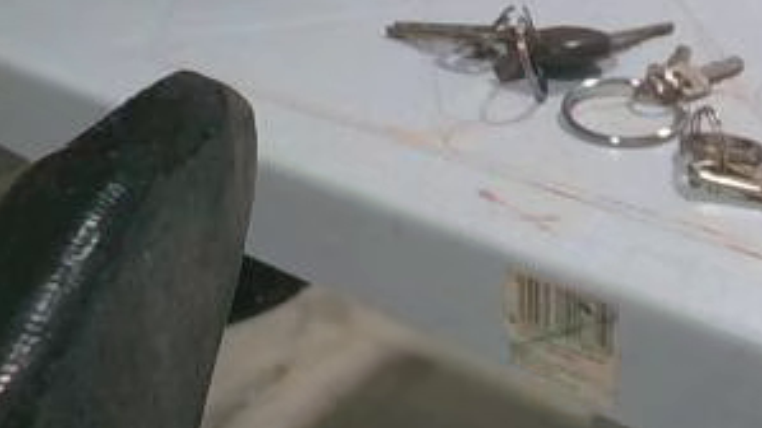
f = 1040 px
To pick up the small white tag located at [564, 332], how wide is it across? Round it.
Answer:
3 cm
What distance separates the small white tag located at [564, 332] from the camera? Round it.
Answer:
28 cm
